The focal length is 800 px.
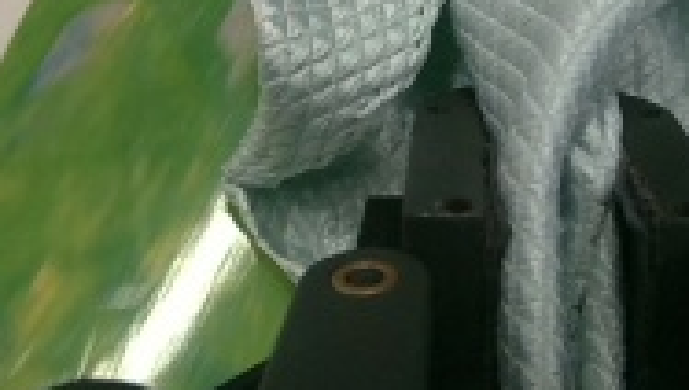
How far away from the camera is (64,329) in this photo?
4.23 inches

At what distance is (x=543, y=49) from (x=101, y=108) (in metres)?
0.064

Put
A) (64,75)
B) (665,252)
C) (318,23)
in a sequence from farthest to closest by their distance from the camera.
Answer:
(64,75) → (318,23) → (665,252)

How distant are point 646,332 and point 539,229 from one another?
0.015 meters

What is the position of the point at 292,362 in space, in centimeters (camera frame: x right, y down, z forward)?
(-0.4, 1.3, 6.3)

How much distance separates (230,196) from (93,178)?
20 millimetres

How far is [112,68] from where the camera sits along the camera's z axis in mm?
121

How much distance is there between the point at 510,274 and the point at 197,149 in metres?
0.053

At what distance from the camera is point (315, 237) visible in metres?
0.105

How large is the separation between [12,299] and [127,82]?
0.108 feet

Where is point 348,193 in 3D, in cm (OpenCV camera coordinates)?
(0.1, 0.0, 10.6)

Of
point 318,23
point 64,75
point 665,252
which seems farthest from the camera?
point 64,75

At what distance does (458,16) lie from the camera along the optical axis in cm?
10.3

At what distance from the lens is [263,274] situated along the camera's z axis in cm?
10.9

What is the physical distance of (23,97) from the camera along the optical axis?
11.9 cm

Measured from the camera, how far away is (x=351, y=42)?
3.84 inches

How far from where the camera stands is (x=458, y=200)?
0.076 meters

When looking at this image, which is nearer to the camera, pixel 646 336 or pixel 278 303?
pixel 646 336

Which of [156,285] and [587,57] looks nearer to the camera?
[587,57]

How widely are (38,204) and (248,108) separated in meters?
0.030

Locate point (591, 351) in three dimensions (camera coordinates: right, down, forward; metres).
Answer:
(0.027, 0.017, 0.085)

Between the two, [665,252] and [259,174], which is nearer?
[665,252]

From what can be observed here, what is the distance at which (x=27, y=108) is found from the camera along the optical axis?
0.390ft
